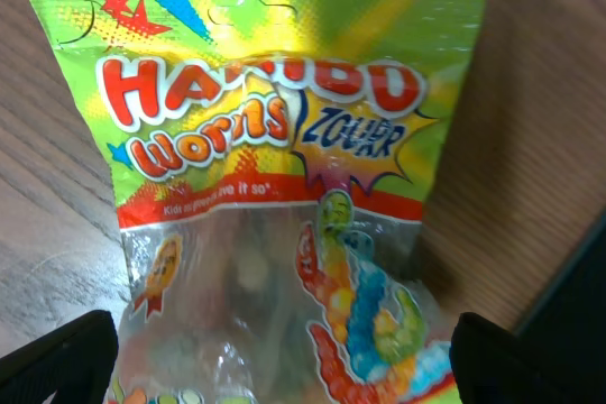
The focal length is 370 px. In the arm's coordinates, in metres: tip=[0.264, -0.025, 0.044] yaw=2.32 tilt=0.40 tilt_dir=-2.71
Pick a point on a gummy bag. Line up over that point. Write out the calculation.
Gummy bag: pixel (264, 106)
Spot straight below the gripper: (261, 273)
Offset right in the image: about -0.002 m
Offset up in the image: about 0.063 m
Image right, in the arm's axes = (cos(yaw), sin(yaw)) = (cos(2.32), sin(2.32)) = (-0.681, 0.732)
Image up, in the arm's axes = (-sin(yaw), cos(yaw)) = (-0.732, -0.681)
Move = offset right * image right + offset up * image up = -0.002 * (-0.681, 0.732) + 0.063 * (-0.732, -0.681) = (-0.045, -0.044) m
Goal = tip + move = (0.264, -0.025) + (-0.045, -0.044) = (0.219, -0.069) m
Distance to move = sqrt((-0.045)^2 + (-0.044)^2) = 0.063 m
Lined up already (within 0.02 m)? 0.063 >= 0.02, so no
